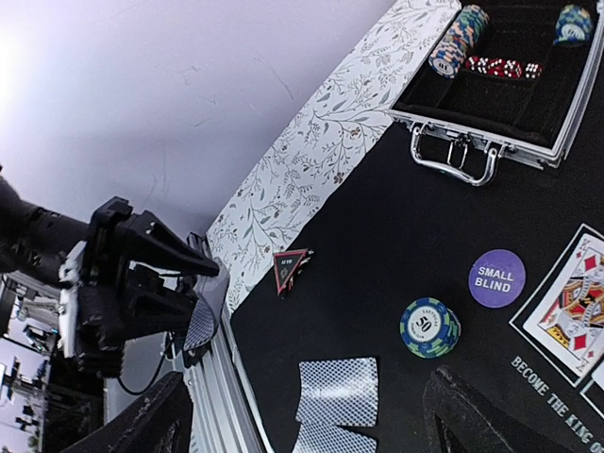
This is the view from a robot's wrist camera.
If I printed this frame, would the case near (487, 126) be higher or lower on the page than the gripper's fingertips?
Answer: higher
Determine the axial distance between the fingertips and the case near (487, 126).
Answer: 187 millimetres
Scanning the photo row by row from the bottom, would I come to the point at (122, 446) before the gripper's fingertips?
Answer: yes
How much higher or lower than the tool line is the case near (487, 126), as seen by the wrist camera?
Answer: up: 62 millimetres
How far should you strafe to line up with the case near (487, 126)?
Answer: right: 158 millimetres
